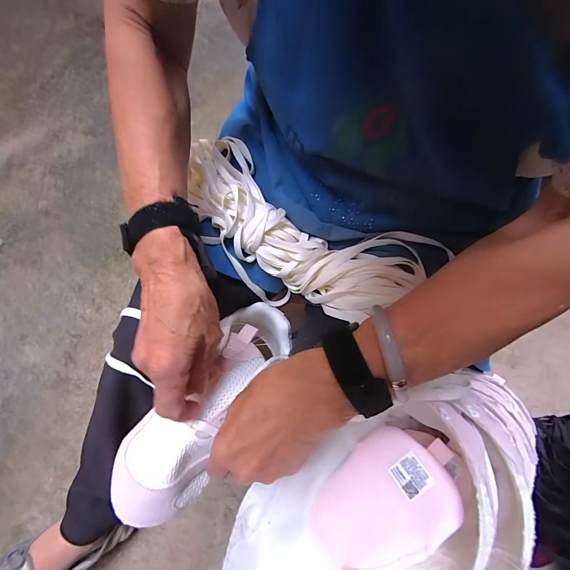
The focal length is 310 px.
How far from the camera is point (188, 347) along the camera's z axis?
233mm

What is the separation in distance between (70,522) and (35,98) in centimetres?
111.3

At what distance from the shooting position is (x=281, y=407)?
0.213 meters

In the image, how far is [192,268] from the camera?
0.791ft

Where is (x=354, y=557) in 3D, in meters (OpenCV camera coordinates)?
(0.050, 0.197, 0.226)

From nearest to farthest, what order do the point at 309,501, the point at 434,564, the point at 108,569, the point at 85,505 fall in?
the point at 434,564 → the point at 309,501 → the point at 85,505 → the point at 108,569

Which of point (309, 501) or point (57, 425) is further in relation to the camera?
point (57, 425)

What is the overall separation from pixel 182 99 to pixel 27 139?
0.884 metres

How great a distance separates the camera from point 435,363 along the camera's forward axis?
0.620ft

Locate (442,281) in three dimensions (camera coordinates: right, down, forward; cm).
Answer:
(10.1, -0.2, 20.0)

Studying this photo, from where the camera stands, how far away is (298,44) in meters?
0.222

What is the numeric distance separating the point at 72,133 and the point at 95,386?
719 millimetres

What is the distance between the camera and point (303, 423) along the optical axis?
8.33 inches

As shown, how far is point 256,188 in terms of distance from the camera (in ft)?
1.185

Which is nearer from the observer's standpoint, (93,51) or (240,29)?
(240,29)

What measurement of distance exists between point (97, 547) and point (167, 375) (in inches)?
18.31

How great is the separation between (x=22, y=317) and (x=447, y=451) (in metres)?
0.825

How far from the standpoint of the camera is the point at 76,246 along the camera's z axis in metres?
0.747

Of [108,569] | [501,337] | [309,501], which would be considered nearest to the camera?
[501,337]

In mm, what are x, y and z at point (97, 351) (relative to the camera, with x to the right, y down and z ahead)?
(-386, 137, 646)

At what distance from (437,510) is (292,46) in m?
0.345

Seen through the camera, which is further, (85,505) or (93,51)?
(93,51)

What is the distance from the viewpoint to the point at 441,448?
0.791ft
